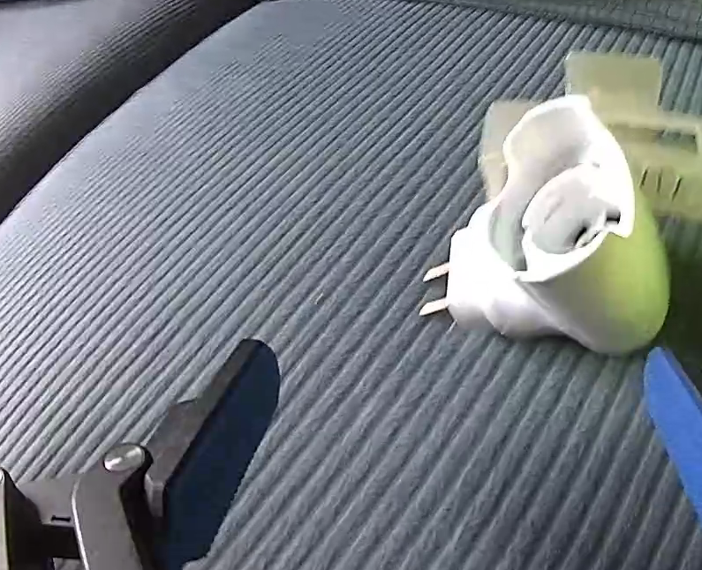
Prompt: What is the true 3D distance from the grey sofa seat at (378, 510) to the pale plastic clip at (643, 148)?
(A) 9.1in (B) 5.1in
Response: (B) 5.1in

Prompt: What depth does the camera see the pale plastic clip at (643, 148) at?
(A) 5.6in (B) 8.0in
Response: (A) 5.6in

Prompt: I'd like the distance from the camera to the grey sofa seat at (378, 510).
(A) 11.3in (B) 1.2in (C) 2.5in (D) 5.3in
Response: (D) 5.3in

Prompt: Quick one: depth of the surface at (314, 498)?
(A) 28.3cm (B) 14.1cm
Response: (B) 14.1cm

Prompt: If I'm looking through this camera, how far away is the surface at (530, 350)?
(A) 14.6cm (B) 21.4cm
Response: (A) 14.6cm

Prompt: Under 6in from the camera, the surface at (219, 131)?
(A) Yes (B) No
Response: (B) No

